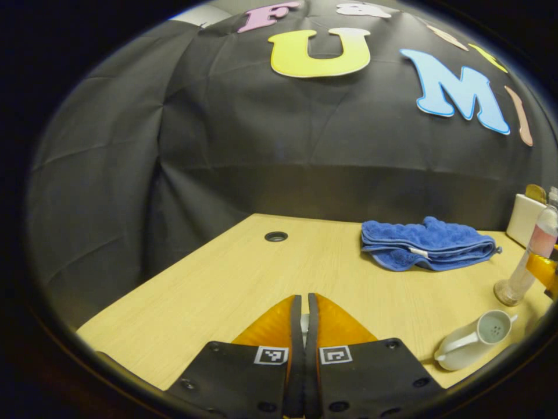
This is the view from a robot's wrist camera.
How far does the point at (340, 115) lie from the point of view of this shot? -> 43.9 centimeters.
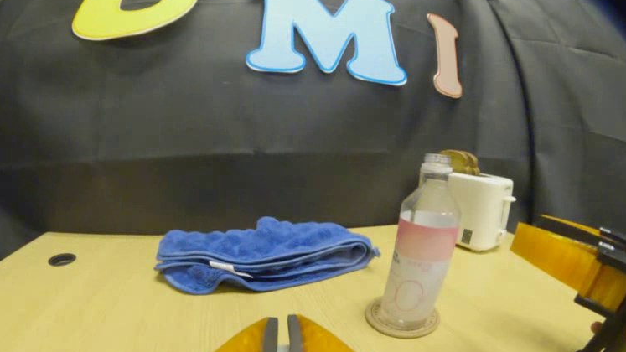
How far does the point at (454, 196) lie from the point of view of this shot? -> 53.4 centimeters.
